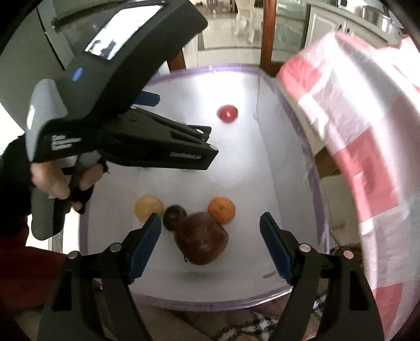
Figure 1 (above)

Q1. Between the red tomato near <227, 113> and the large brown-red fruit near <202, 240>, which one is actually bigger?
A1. large brown-red fruit

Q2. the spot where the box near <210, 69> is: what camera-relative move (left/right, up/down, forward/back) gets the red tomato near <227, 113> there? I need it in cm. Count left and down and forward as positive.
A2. (3.4, -6.1, -6.5)

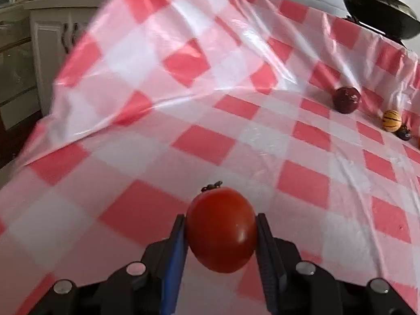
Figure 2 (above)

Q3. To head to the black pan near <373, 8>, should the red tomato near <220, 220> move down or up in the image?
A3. up

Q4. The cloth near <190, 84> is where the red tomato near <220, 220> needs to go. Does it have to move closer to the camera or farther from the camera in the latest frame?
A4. farther

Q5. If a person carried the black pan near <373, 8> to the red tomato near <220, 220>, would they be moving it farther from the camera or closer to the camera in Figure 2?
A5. closer

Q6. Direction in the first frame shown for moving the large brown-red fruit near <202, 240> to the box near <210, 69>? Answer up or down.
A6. up

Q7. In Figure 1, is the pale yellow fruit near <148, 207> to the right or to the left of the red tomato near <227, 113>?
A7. left

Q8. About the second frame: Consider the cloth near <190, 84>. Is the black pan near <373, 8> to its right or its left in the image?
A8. right

